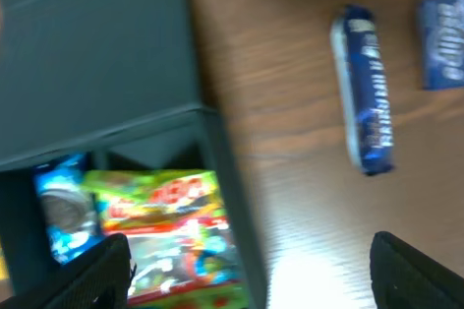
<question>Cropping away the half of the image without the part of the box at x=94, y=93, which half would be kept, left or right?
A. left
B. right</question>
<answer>A</answer>
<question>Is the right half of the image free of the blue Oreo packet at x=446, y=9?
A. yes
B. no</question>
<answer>B</answer>
